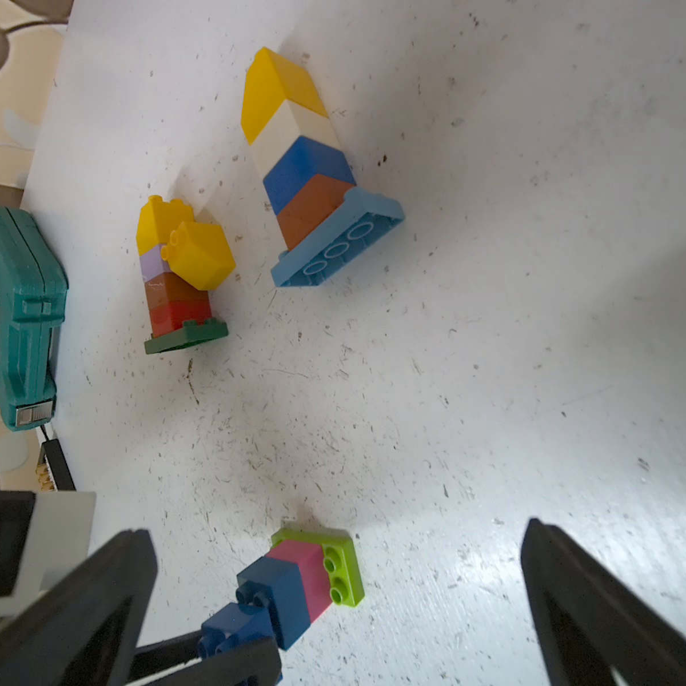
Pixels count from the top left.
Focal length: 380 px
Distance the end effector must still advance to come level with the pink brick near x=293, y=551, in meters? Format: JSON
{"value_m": 0.085}
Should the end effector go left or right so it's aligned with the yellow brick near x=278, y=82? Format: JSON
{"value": "left"}
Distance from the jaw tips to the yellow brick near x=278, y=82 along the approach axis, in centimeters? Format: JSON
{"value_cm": 14.8}
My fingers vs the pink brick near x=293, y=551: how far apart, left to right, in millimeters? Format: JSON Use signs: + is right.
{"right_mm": -23}
